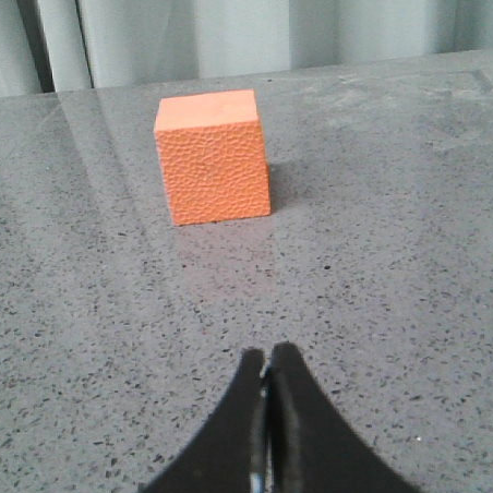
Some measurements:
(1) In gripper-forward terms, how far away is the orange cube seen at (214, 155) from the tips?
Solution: 7.8 inches.
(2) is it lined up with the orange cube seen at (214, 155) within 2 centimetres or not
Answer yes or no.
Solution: No.
